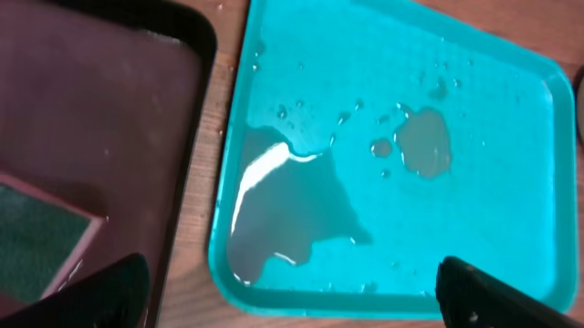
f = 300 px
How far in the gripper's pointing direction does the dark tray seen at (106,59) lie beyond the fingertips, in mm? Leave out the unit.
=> 153
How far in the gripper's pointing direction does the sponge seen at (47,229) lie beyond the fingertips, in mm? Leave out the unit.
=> 65
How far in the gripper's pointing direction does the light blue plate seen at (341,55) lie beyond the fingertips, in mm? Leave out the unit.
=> 225
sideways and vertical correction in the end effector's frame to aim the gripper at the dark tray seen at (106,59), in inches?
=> left 5.3 and up 1.9
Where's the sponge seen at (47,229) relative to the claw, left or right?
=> left
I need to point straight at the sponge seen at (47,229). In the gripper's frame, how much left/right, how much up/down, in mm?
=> left 141 and down 36
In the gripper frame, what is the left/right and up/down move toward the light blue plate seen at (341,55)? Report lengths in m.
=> right 0.046 and up 0.043
